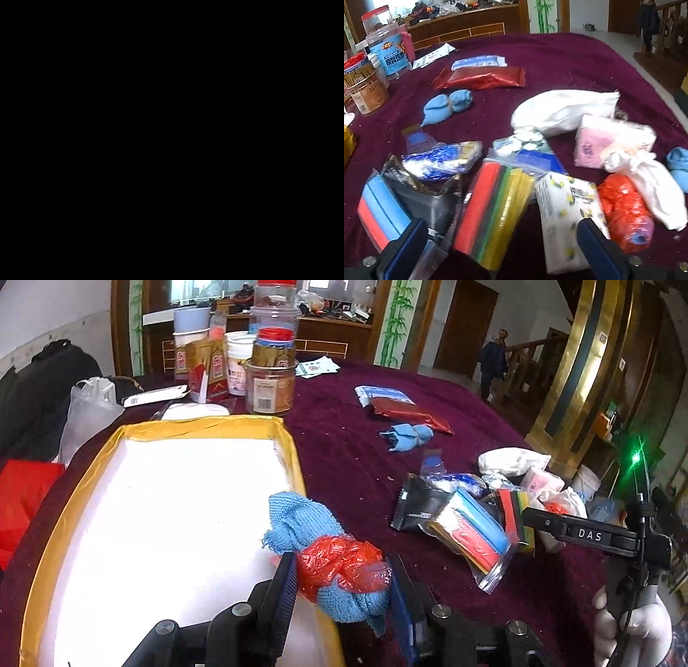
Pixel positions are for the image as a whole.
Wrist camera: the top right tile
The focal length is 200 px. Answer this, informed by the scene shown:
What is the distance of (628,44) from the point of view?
3.064m

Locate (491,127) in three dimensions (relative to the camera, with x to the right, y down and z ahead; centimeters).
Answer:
(-3.2, -1.7, 26.3)

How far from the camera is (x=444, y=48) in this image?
1.740 ft

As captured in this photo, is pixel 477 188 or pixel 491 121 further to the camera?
pixel 491 121

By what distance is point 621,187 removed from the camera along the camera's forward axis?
14.2 cm

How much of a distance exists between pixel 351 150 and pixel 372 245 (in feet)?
0.646

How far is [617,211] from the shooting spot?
13.4 cm

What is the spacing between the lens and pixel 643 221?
0.118 m

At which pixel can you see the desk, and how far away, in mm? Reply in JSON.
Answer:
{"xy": [567, 55], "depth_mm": 442}

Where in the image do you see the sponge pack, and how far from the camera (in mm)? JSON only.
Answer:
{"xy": [494, 211], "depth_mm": 137}

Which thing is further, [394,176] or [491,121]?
[491,121]

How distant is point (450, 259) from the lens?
13.9 centimetres

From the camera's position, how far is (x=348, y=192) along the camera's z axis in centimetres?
19.4

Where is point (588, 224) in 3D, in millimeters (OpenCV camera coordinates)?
(41, 45, 95)

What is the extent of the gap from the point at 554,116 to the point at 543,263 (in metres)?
0.134

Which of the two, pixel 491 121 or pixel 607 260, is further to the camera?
pixel 491 121

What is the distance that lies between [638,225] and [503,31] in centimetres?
120.0

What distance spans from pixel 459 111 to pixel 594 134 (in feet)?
0.668

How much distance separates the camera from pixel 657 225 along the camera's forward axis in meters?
0.141
